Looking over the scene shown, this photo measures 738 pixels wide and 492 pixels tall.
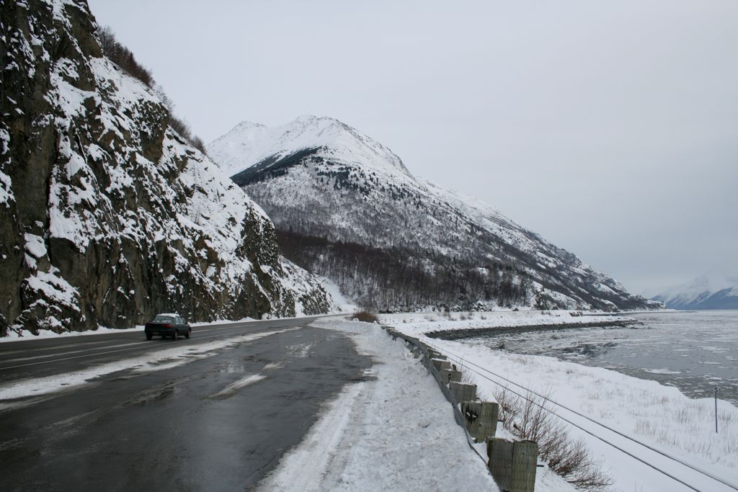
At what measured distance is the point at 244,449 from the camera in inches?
250

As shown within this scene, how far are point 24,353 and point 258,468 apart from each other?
13.8 m

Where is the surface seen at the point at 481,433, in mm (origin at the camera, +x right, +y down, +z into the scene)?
(1345, 2234, 5688)

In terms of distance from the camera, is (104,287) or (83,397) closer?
(83,397)

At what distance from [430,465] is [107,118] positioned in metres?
39.0

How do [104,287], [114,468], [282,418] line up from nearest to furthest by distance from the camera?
1. [114,468]
2. [282,418]
3. [104,287]

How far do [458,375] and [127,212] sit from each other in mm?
32787

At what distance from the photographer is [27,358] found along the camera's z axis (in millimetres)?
13945

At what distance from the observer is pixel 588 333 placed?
221 ft

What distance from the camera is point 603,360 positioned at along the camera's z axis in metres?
31.0

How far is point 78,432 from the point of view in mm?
6531

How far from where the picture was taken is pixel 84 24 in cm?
3600

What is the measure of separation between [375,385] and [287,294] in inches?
2578

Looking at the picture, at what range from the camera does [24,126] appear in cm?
2536

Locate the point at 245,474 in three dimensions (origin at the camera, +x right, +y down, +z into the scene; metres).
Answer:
(-1.41, 2.61, 5.44)

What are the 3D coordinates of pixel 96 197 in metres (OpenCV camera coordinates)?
(-17.42, -3.13, 30.47)

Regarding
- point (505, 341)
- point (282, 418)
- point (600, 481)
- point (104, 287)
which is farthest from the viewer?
point (505, 341)

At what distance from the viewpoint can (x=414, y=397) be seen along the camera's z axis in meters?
9.59

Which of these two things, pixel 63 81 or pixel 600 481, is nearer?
pixel 600 481

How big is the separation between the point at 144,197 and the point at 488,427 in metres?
39.1

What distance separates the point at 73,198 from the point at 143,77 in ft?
107

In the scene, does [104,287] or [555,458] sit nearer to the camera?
[555,458]

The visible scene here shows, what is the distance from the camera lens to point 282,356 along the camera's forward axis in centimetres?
1731
